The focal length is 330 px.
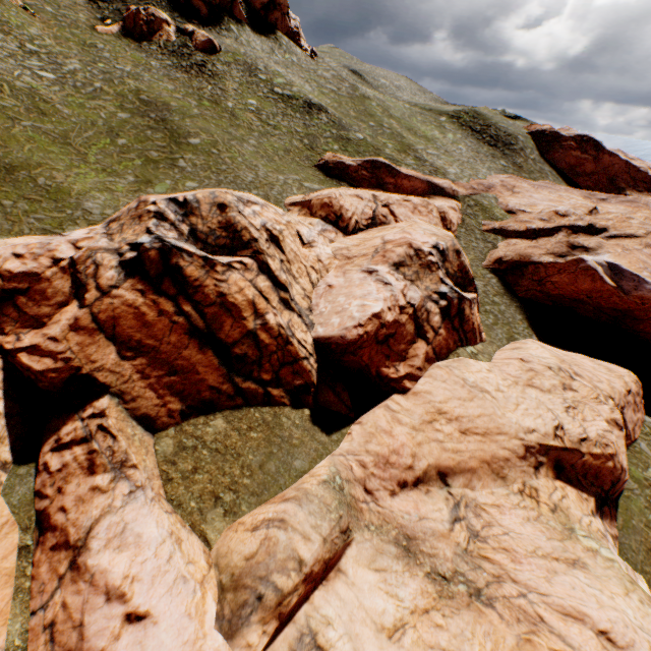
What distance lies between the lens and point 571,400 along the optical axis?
2033cm

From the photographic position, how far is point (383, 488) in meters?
16.1

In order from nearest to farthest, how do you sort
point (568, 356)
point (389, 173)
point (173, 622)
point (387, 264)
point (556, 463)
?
point (173, 622) < point (556, 463) < point (387, 264) < point (568, 356) < point (389, 173)

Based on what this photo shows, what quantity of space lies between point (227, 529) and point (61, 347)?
1039 cm

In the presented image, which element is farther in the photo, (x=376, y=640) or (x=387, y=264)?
(x=387, y=264)

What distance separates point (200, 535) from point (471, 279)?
23859mm

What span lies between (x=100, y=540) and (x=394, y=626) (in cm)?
1103

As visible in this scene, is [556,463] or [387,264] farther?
[387,264]

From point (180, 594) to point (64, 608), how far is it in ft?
12.3

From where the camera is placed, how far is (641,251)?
31578 millimetres

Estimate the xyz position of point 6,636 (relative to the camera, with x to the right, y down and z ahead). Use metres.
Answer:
(-10.24, 9.98, 10.45)

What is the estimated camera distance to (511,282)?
32.6 meters

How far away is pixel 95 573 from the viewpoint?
11227 millimetres

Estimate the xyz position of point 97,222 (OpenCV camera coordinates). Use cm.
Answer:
(-1564, -707, 2230)

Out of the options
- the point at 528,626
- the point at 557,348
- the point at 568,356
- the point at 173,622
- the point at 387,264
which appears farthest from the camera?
the point at 557,348

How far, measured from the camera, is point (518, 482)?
56.5 feet

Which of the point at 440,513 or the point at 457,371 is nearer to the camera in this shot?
the point at 440,513

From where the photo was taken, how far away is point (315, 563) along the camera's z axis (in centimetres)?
1220

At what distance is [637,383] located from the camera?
82.3 feet

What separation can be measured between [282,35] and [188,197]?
55.8 meters

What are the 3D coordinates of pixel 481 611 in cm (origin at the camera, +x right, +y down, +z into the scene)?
(569, 1044, 1187)

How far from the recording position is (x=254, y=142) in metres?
36.1

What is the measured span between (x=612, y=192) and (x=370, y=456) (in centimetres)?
7222
